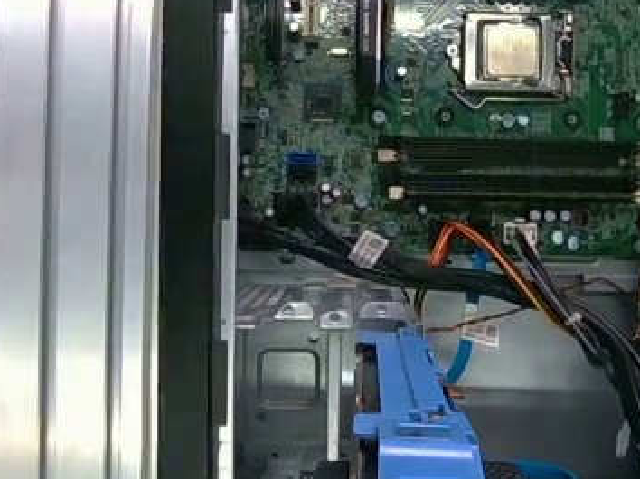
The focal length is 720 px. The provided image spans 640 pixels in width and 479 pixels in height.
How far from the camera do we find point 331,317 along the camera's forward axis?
28.1 centimetres

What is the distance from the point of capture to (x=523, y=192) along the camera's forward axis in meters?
0.407

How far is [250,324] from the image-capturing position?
28.1 cm

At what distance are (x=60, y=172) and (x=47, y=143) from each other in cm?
1.9

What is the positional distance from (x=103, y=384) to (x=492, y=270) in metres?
0.243

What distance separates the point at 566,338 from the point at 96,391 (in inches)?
11.38

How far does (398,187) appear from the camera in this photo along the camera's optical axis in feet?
1.300

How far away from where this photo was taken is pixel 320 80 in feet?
1.361

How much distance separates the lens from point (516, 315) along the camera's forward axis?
434 mm

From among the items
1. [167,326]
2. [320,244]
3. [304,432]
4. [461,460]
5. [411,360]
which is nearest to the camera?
[461,460]

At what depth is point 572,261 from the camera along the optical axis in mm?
422

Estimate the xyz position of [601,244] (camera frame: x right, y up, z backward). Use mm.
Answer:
(166, -3, -414)

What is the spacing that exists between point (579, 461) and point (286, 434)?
0.182 m

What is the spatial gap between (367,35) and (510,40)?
0.109 meters

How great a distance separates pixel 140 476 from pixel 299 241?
0.615 ft

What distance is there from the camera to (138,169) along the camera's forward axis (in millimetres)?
440

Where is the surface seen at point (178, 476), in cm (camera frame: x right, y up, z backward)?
(-5.1, -8.6, -26.6)

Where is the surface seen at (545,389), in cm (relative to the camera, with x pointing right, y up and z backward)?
(13.9, -9.3, -43.7)

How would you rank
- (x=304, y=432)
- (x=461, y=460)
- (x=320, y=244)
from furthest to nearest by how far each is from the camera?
(x=304, y=432) → (x=320, y=244) → (x=461, y=460)

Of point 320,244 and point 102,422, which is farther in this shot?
point 102,422

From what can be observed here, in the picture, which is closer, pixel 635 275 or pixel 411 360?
pixel 411 360

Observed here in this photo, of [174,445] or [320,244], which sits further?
[320,244]

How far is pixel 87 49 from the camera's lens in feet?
1.442
